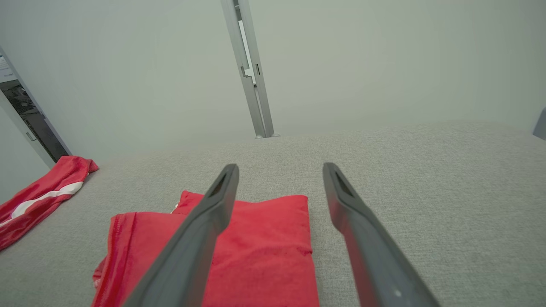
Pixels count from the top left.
[request] Does point [266, 82] or point [277, 138] sit farther from the camera?
[reply] point [266, 82]
[request] Any idea how far point [497, 113] is from point [266, 82]? Give it in centimeters. No need to be exact. Leave out the unit.
[reply] 78
[request] What depth does the camera see point [233, 151] at? Give it in centimeters. No need to be exact. Leave out the unit.
[reply] 46
[request] Point [94, 42] — depth? Give it in centimeters. No need to be exact. Leave out the unit.
[reply] 75
